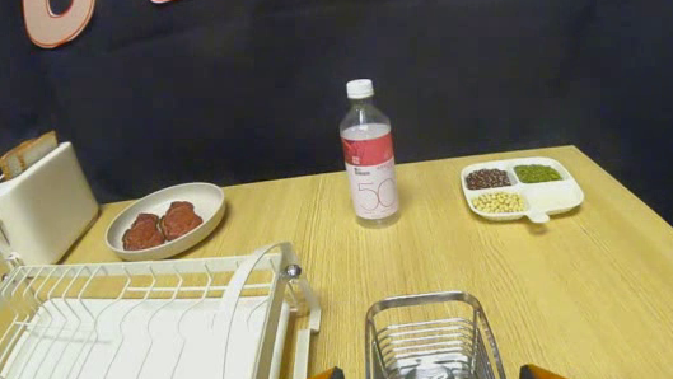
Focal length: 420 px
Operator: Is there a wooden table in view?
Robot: yes
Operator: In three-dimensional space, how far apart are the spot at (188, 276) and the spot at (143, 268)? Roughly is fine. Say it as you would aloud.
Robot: seven centimetres
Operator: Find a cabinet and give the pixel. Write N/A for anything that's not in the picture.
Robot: N/A
